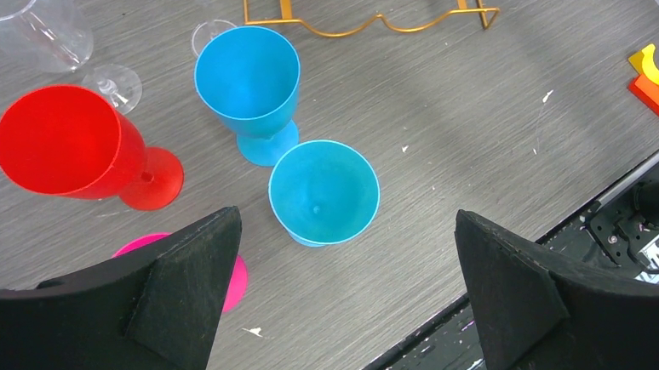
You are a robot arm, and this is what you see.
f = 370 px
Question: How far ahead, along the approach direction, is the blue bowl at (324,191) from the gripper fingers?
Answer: Roughly 13.8 centimeters

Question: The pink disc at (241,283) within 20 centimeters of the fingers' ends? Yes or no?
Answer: No

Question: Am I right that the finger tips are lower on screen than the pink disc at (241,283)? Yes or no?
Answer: No

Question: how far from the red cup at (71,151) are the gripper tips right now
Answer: Roughly 30.0 centimeters

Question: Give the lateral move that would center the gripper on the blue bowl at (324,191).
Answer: 2.4 centimeters to the left

